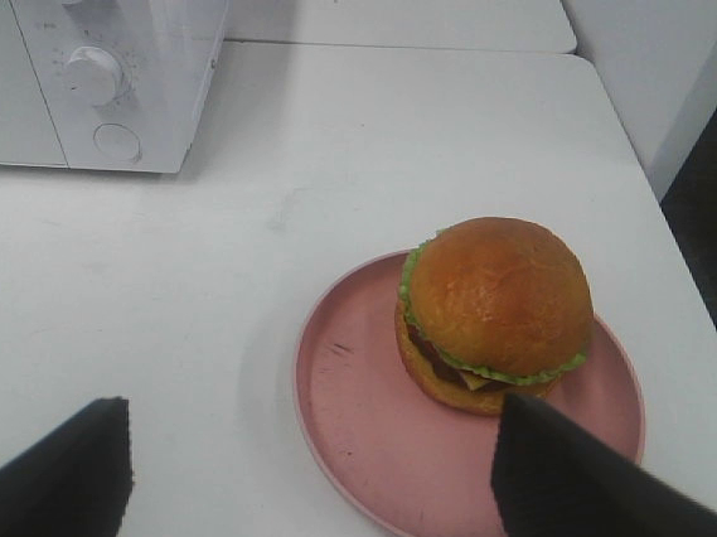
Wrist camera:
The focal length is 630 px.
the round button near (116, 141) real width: 0.035 m
